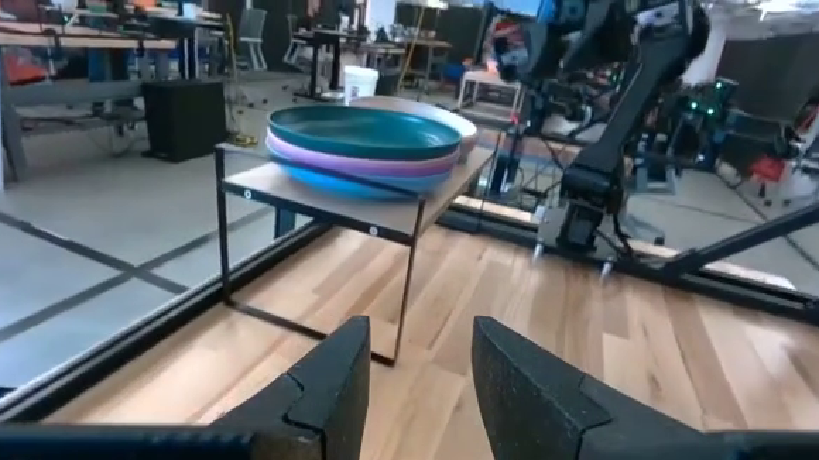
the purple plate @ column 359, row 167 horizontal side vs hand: left
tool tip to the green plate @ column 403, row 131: 438 millimeters
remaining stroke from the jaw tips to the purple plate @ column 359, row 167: 296 millimeters
